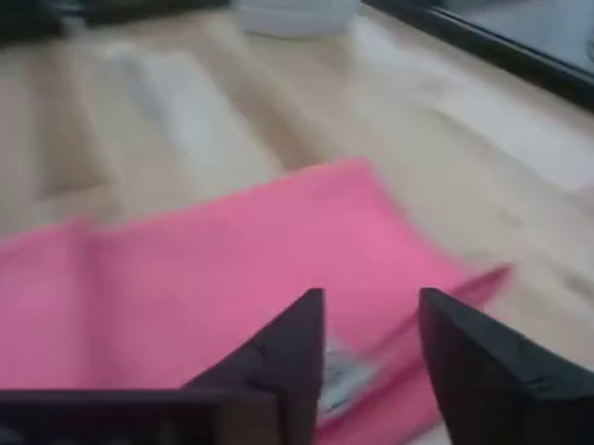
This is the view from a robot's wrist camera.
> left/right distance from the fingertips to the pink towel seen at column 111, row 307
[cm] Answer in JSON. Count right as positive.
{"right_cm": -11}
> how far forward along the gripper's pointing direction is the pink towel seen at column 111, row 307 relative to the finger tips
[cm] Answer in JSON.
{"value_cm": 6}
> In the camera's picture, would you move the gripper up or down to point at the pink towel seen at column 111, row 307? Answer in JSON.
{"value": "down"}
